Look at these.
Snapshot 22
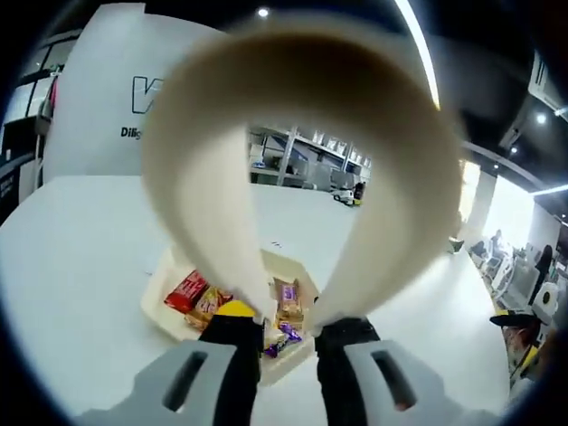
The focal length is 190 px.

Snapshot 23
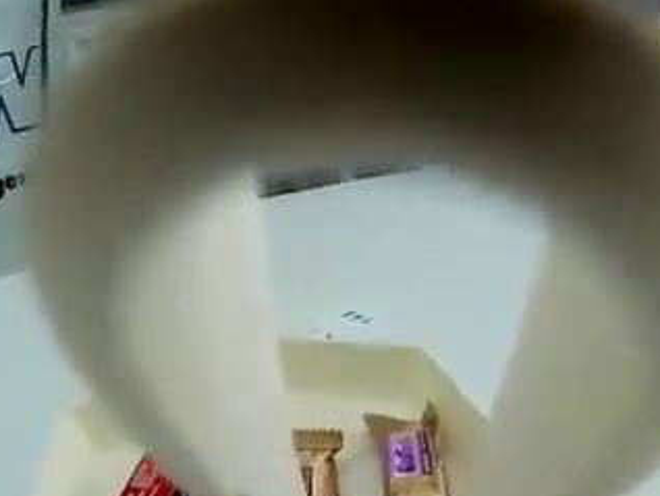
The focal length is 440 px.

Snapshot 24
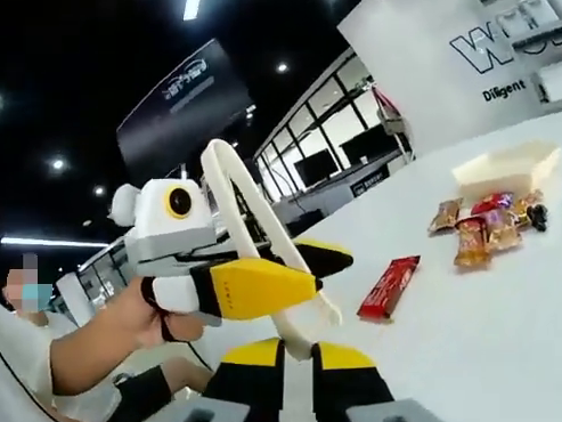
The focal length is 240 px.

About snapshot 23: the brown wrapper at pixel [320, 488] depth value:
5.8 in.
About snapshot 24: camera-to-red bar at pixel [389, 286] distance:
7.7 in.
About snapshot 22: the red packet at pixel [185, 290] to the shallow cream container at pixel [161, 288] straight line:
1.1 in.
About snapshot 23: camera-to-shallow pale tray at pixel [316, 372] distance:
8.9 in.
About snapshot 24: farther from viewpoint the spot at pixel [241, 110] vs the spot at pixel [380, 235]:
The spot at pixel [241, 110].
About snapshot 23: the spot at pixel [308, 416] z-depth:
8.2 in.
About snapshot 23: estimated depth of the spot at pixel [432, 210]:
26.5 in.
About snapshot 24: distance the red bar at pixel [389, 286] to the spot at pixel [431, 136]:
105.2 in.
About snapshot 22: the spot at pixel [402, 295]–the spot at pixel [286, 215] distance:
15.9 in.
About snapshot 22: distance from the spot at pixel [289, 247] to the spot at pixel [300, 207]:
14.4 in.
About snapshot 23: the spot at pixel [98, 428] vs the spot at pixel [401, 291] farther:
The spot at pixel [401, 291].
